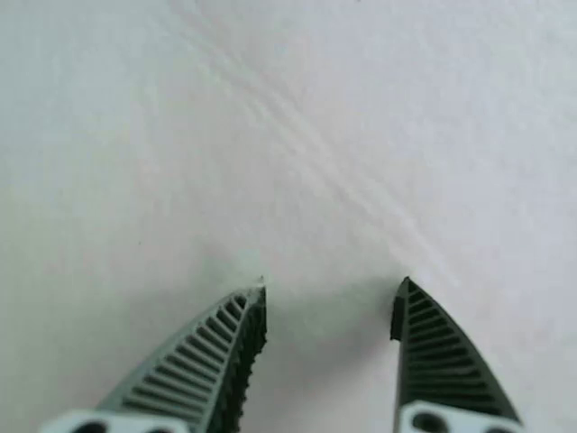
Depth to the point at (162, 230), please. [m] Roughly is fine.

0.14 meters.

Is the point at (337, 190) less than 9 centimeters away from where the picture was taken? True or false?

False.

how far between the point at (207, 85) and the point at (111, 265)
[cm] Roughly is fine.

7 centimeters.

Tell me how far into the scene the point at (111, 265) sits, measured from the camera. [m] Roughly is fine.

0.14 meters.

